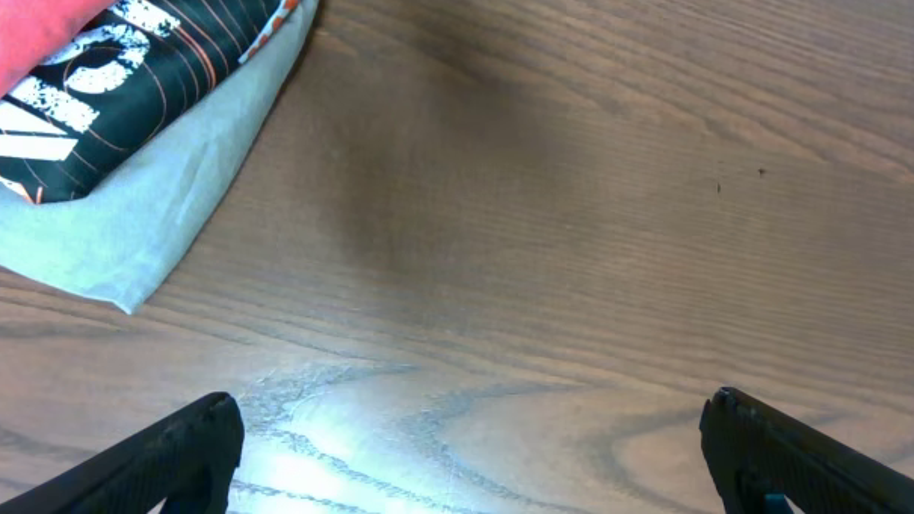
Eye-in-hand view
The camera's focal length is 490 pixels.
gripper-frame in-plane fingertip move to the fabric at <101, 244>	left 182 millimetres, down 33 millimetres
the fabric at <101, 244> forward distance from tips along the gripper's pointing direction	142 millimetres
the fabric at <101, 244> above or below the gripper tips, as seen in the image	above
